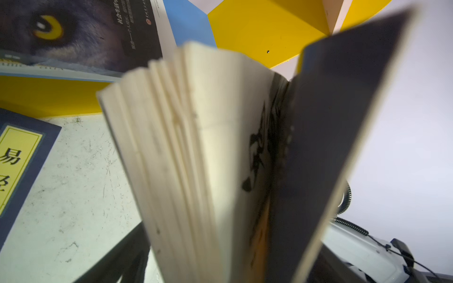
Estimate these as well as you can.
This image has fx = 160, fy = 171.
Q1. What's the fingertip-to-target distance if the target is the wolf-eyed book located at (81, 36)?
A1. 17.3 centimetres

